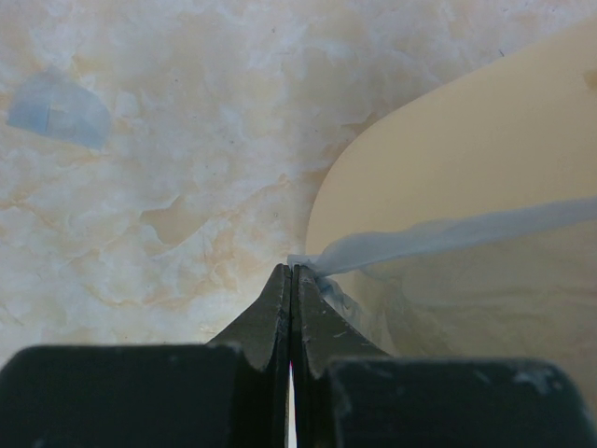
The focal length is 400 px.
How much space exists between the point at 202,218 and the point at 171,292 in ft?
0.18

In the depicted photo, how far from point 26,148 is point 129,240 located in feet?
0.27

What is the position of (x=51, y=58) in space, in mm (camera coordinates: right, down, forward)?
(-150, -101, 240)

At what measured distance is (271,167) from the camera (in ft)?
0.92

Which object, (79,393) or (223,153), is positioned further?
(223,153)

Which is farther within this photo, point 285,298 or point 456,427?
point 285,298

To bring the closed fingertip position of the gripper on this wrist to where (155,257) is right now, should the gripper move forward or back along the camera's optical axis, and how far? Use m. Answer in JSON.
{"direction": "forward", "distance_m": 0.116}

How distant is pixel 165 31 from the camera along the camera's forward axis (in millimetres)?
254

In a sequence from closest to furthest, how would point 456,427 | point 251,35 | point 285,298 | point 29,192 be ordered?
point 456,427
point 285,298
point 29,192
point 251,35

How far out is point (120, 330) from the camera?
0.26 metres

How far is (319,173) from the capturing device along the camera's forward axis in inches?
11.32

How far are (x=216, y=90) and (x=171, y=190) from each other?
0.07 meters

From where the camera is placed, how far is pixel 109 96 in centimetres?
25.0

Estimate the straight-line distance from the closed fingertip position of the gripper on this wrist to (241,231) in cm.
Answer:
13.4

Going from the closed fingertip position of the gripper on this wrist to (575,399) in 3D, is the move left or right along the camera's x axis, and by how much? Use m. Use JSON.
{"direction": "right", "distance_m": 0.025}

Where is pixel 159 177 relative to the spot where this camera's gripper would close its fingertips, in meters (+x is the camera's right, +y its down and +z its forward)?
(-0.089, -0.050, 0.112)

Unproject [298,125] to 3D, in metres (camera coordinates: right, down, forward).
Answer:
(0.000, -0.069, 0.281)

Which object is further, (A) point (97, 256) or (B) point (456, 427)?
(A) point (97, 256)

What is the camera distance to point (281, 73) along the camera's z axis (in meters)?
0.28

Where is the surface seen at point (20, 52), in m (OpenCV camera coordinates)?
(-0.167, -0.102, 0.235)

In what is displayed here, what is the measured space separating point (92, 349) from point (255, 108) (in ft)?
0.84

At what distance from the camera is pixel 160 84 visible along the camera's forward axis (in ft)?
0.84

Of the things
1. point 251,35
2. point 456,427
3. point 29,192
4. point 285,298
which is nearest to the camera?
point 456,427

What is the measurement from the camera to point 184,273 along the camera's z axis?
27.1cm

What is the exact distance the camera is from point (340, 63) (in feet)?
0.93
